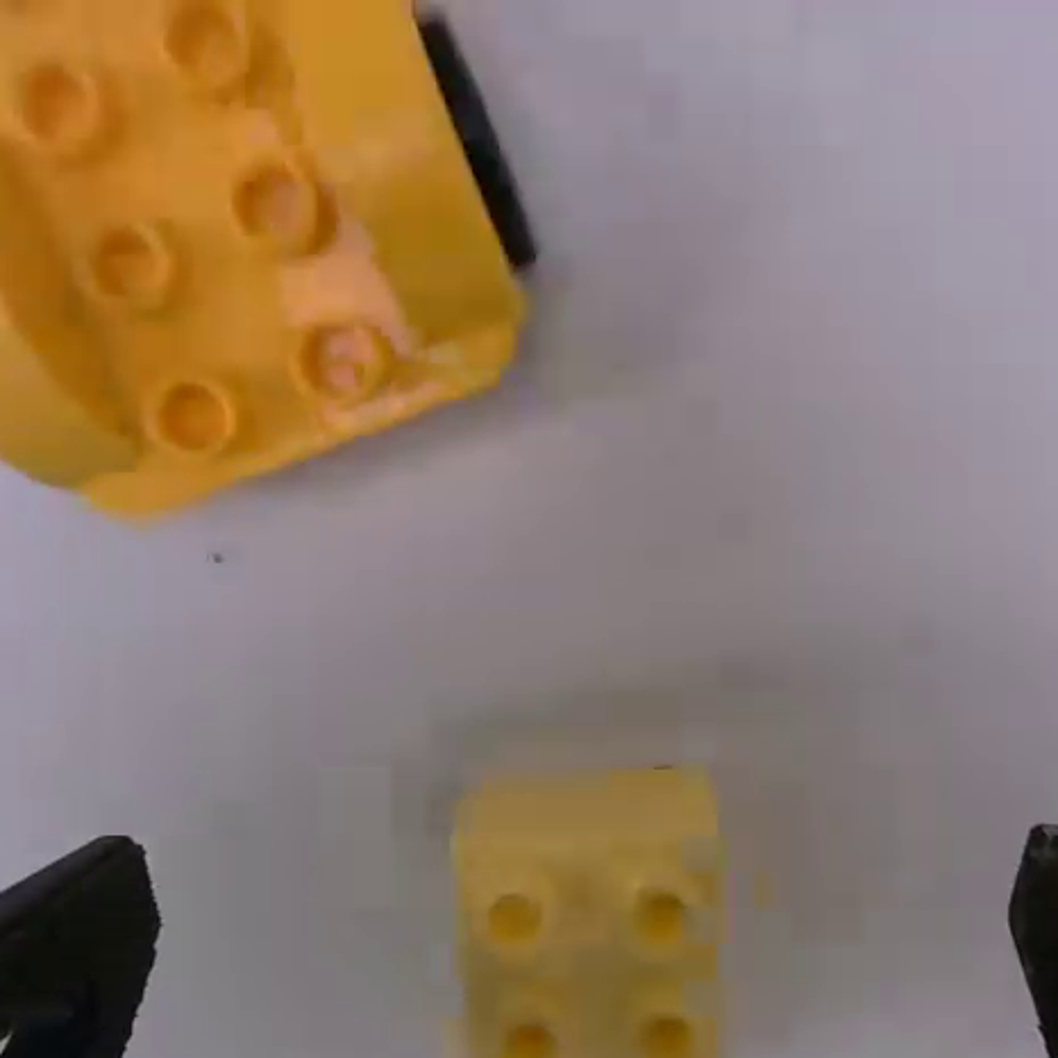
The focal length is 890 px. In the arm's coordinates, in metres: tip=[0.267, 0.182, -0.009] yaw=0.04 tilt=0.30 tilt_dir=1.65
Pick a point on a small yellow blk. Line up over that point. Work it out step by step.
Small yellow blk: at (591, 934)
Spot straight below the gripper: (582, 860)
Error right in the picture ≈ 0.001 m
Error up in the picture ≈ -0.009 m
Picture right, in the arm's axes = (cos(yaw), sin(yaw)) = (cos(0.04), sin(0.04)) = (0.999, 0.040)
Picture up, in the arm's axes = (-sin(yaw), cos(yaw)) = (-0.040, 0.999)
Move = error right * picture right + error up * picture up = 0.001 * (0.999, 0.040) + (-0.009) * (-0.040, 0.999) = (0.001, -0.009) m
Target = tip + move = (0.267, 0.182) + (0.001, -0.009) = (0.268, 0.173) m
Length of the move = sqrt(0.001^2 + (-0.009)^2) = 0.009 m
Lined up already (within 0.02 m)? 0.009 < 0.02, so yes
